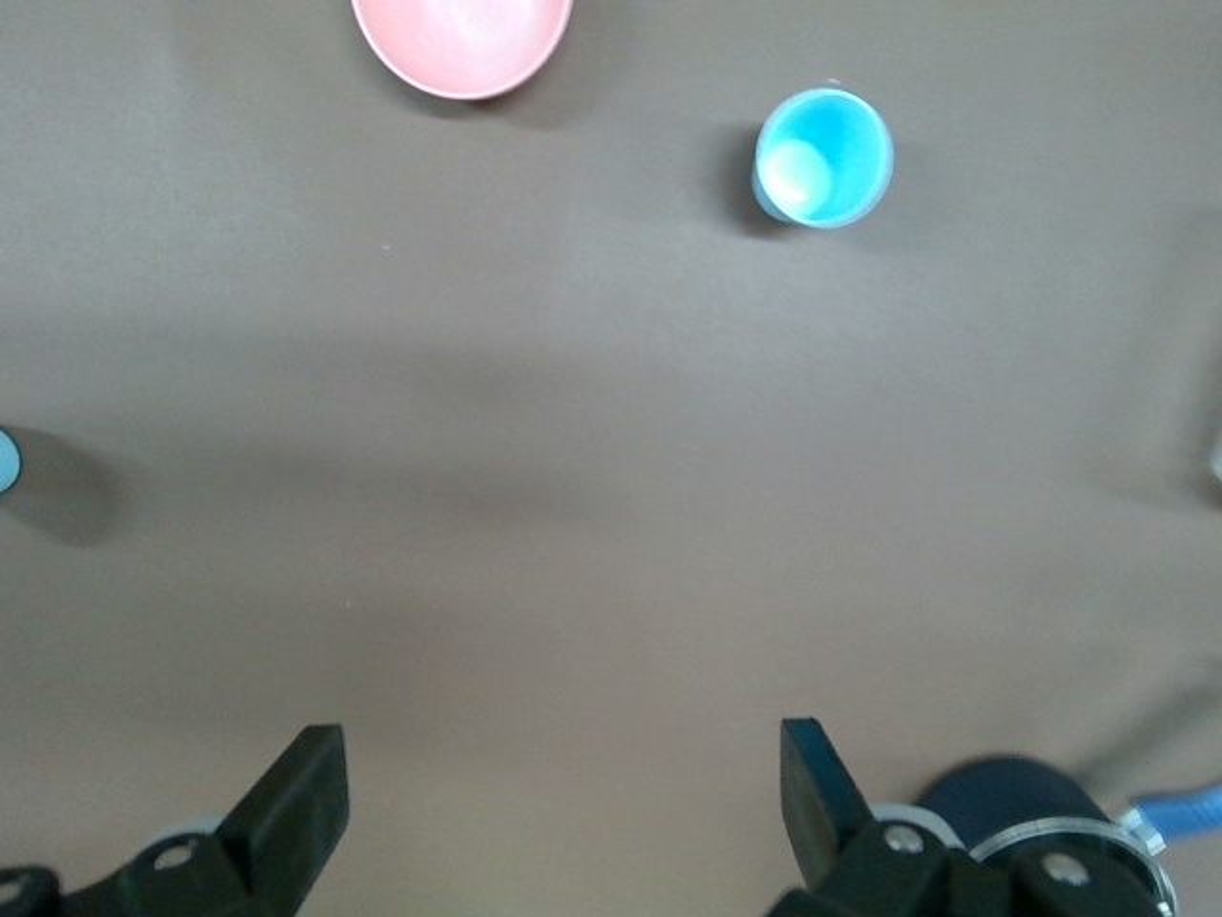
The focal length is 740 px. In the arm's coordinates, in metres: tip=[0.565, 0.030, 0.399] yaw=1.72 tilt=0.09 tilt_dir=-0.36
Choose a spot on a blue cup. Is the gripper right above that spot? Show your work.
Blue cup: at (825, 151)
Going straight down, the gripper lands at: (618, 439)
Error right in the picture: about 0.141 m
Error up in the picture: about 0.195 m
Picture right, in the arm's axes = (cos(yaw), sin(yaw)) = (cos(1.72), sin(1.72)) = (-0.149, 0.989)
Picture up, in the arm's axes = (-sin(yaw), cos(yaw)) = (-0.989, -0.149)
Move = error right * picture right + error up * picture up = 0.141 * (-0.149, 0.989) + 0.195 * (-0.989, -0.149) = (-0.214, 0.110) m
Goal = tip + move = (0.565, 0.030) + (-0.214, 0.110) = (0.351, 0.140) m
Length of the move = sqrt((-0.214)^2 + 0.110^2) = 0.241 m
Lined up (within 0.02 m)? 0.241 >= 0.02, so no
